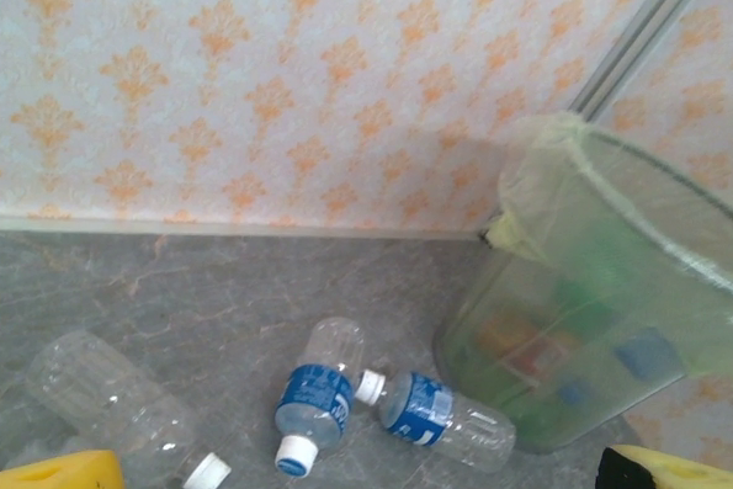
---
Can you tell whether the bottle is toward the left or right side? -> left
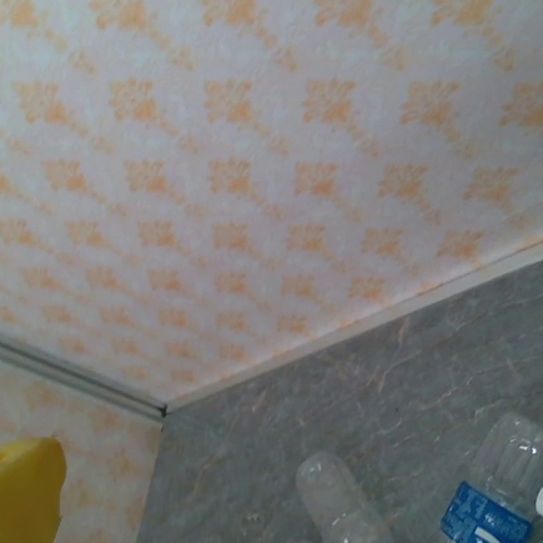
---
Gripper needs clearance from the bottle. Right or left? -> left
